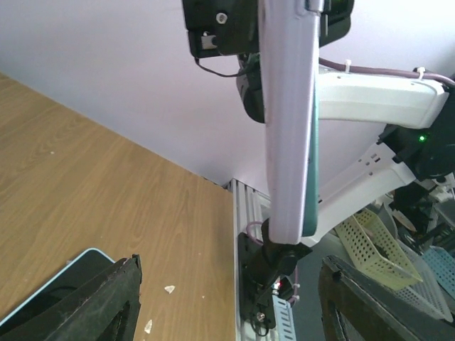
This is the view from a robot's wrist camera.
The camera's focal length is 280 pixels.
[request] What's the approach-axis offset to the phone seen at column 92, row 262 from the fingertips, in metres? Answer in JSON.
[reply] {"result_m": 0.218}
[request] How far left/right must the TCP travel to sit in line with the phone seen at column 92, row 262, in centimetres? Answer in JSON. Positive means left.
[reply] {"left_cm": 18.4}
